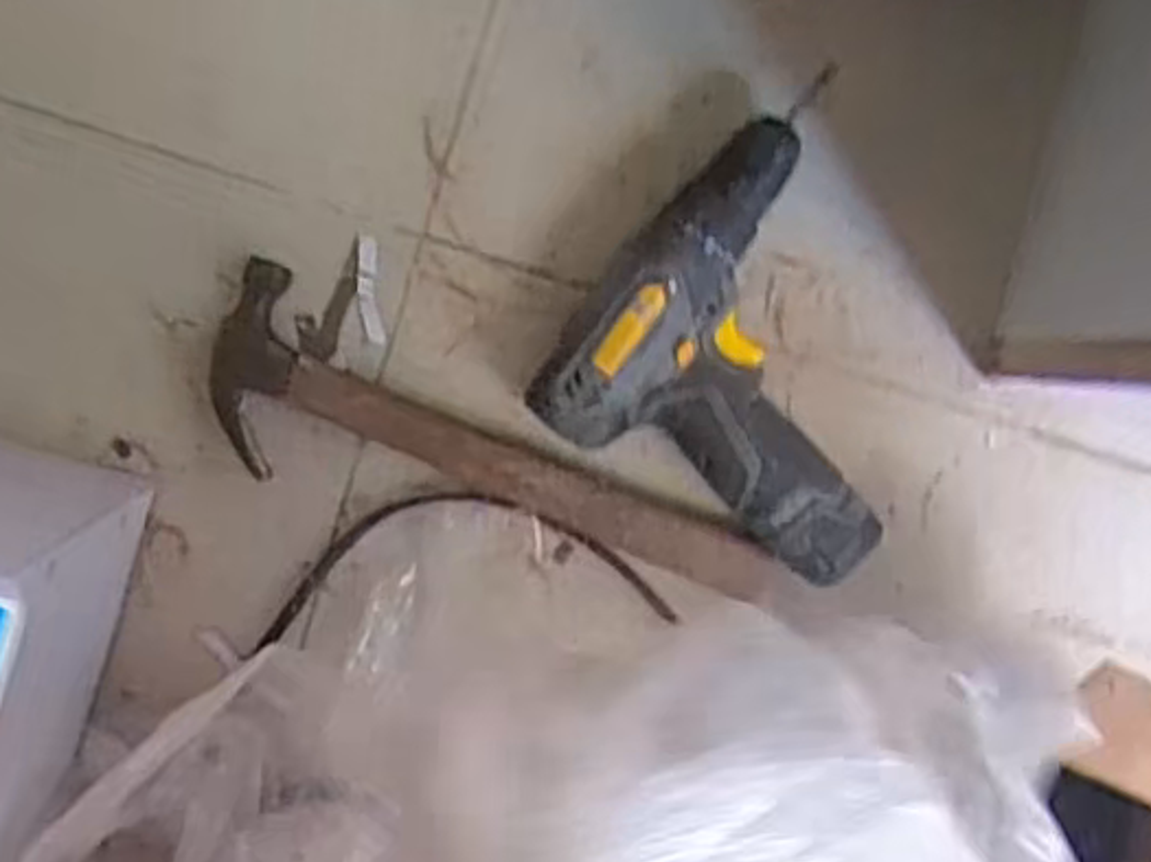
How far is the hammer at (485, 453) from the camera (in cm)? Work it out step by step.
Edge pixels: (243, 268), (810, 600)
Real span across the view ≈ 33.9 cm
Span in the image = √((810 - 243)² + (600 - 268)²) = 657 px
Focal length ≈ 1290 px
Depth = focal length · real span / span in the image = 1290 · 33.9 / 657 = 66.6 cm
